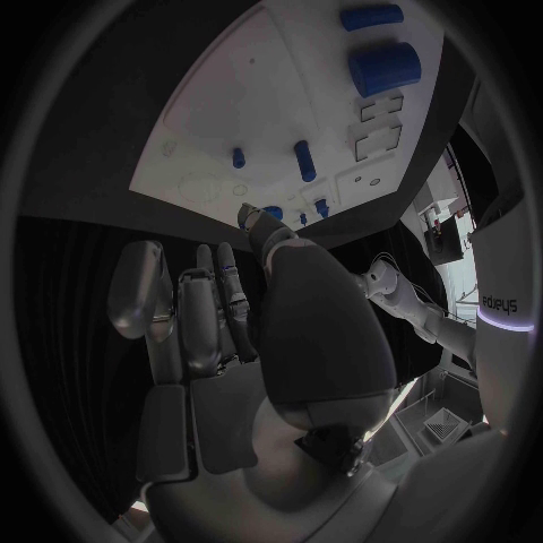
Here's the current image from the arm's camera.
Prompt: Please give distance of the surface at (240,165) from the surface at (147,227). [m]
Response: About 0.226 metres

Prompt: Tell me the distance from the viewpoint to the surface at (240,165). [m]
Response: About 0.142 metres

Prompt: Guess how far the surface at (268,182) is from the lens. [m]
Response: About 0.208 metres

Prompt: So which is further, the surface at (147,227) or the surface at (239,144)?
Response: The surface at (147,227)

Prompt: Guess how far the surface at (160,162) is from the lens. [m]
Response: About 0.133 metres

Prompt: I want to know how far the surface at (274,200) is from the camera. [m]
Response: About 0.271 metres

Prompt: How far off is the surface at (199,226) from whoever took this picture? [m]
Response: About 0.297 metres

